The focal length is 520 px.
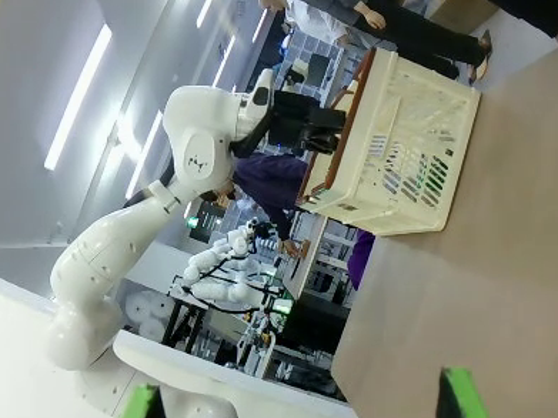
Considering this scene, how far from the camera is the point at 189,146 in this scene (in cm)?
80.1

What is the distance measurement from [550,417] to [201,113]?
0.632 meters

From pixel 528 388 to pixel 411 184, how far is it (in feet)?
1.239

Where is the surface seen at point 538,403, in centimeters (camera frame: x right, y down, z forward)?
(24.9, 18.0, 42.7)

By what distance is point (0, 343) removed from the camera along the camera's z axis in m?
1.298

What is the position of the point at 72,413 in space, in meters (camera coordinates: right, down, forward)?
(-0.562, 0.558, 1.272)

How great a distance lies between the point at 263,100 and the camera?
0.792 metres

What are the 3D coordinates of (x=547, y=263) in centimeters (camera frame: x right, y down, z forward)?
(29.7, 5.7, 52.1)

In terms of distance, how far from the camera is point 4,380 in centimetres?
127.8

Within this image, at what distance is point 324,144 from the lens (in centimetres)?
81.0

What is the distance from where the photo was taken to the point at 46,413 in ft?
4.160

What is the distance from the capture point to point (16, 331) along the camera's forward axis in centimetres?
130.7

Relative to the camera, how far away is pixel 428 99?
775 mm

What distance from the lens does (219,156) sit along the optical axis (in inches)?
31.75
